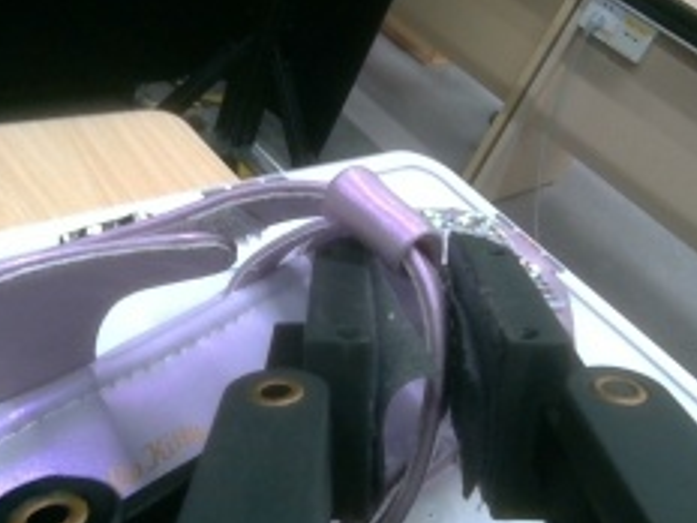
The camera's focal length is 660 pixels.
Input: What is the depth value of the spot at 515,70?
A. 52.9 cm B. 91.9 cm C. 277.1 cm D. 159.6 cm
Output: D.
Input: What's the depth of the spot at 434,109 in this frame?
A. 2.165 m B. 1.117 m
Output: A.
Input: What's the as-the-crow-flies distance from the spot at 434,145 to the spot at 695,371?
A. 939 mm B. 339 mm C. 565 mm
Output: A.
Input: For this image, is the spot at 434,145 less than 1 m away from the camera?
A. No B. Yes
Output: A.
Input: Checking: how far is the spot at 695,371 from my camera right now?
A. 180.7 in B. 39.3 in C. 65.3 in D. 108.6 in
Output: C.
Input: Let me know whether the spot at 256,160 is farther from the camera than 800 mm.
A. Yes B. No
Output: A.
